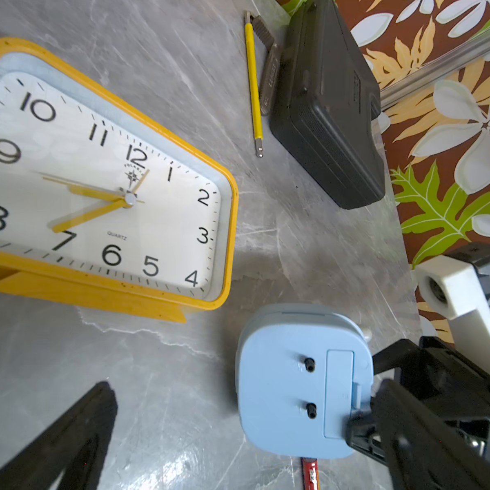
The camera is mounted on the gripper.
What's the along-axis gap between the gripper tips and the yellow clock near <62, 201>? About 6.5 centimeters along the axis.
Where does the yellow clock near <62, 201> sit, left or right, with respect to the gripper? Left, no doubt.
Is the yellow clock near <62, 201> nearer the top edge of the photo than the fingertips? Yes.
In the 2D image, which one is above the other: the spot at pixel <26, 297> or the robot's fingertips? In the 2D image, the spot at pixel <26, 297> is above the robot's fingertips.
